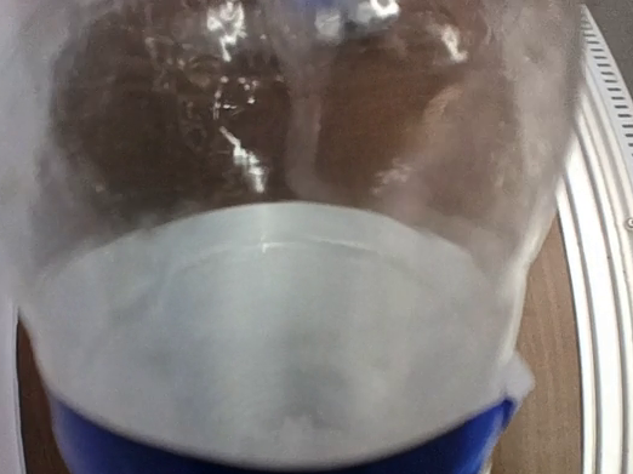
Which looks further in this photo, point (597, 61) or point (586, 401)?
point (597, 61)

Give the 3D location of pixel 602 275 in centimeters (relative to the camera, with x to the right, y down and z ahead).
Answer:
(26.5, 3.1, 31.5)

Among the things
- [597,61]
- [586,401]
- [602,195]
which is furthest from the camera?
[597,61]

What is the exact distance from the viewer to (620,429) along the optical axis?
273mm

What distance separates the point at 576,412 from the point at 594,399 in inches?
0.83

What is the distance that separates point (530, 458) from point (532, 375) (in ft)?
0.254

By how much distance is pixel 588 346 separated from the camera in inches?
11.94

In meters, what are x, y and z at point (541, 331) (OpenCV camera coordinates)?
(0.202, 0.081, 0.320)

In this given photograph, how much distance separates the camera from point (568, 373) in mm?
303

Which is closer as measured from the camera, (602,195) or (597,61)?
(602,195)

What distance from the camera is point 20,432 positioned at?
44.0 centimetres

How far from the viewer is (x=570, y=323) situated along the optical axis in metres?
0.314

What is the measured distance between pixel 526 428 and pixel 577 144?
0.277 metres

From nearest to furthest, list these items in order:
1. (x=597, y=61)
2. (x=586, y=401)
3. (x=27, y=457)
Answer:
(x=586, y=401) < (x=597, y=61) < (x=27, y=457)

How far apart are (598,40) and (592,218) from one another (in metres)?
0.228

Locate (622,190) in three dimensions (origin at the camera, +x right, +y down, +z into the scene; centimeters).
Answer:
(30.3, -5.1, 32.6)

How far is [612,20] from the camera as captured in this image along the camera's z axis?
0.360 meters

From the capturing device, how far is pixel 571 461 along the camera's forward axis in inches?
11.05

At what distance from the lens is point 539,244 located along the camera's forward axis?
1.117ft

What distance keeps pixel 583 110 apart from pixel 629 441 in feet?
1.083

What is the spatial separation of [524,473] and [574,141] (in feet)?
1.053

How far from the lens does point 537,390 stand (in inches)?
12.08
